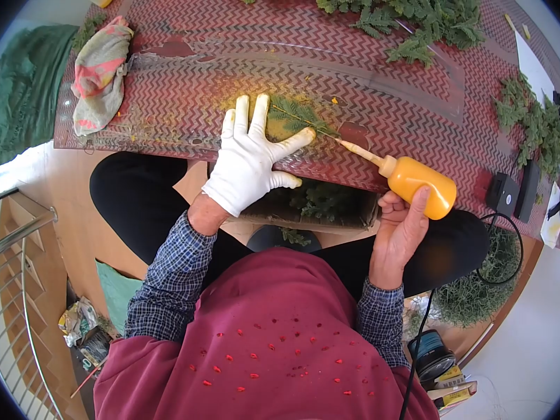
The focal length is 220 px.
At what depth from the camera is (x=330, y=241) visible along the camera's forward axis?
2.501 ft

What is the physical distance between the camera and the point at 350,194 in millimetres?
539

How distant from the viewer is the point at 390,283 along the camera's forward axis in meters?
0.275

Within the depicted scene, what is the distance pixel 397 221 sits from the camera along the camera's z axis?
0.936 feet

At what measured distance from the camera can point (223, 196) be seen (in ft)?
0.848

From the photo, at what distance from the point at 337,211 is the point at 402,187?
0.983 feet

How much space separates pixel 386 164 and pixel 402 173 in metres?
0.025

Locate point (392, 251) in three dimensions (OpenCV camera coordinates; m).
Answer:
(0.152, 0.056, 0.261)

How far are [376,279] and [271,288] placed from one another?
0.161 meters

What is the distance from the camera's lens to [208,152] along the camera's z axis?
0.321m

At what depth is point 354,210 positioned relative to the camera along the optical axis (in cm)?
58.5

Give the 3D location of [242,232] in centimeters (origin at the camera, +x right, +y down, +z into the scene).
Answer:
(-14.1, 8.6, 80.6)

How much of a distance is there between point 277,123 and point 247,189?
4.47 inches

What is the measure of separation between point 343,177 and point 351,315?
0.258 m

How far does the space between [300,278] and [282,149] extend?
199mm

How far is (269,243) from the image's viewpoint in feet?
2.577

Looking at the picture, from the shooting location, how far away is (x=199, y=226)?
260 millimetres

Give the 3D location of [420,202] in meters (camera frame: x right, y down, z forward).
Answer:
(0.179, -0.010, 0.234)
